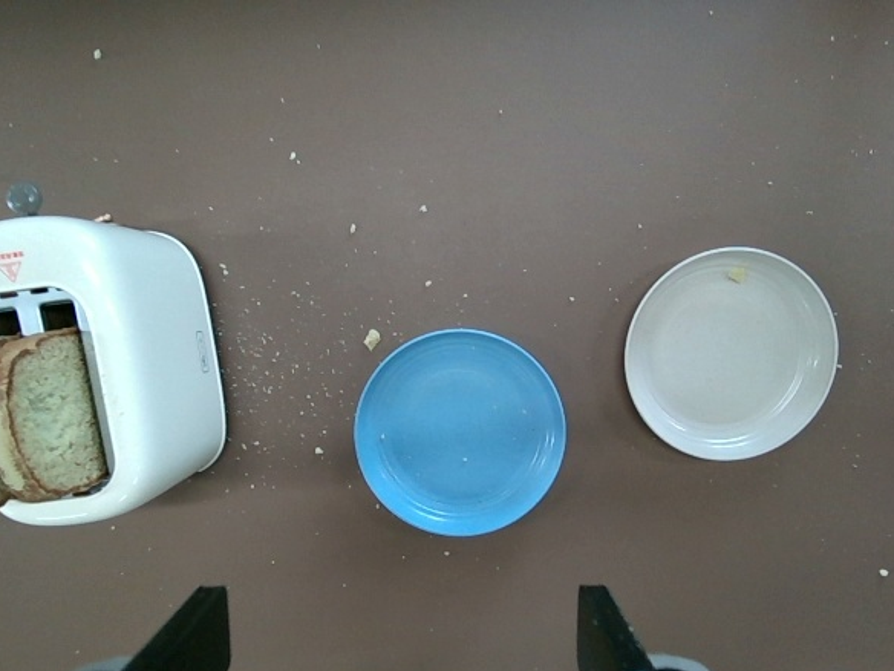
> To find the white toaster in a copy of this photo rotated 180 degrees, should you look on the left or right?
Right.
> If the frame stays fixed, which way must the picture move to put the white toaster in the centre, right or left?
Right.
